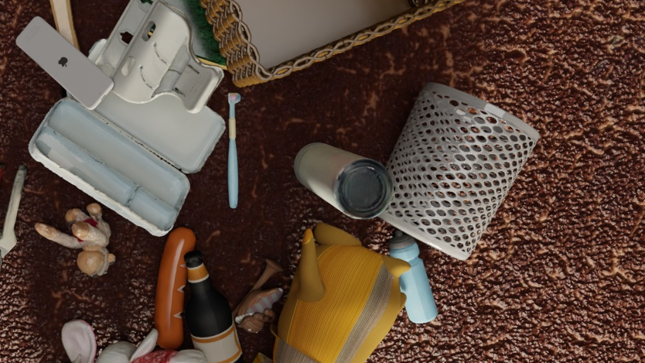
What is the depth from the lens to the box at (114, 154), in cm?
89.7
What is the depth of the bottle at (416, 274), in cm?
97.5
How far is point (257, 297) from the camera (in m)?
0.929
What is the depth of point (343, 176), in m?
0.824
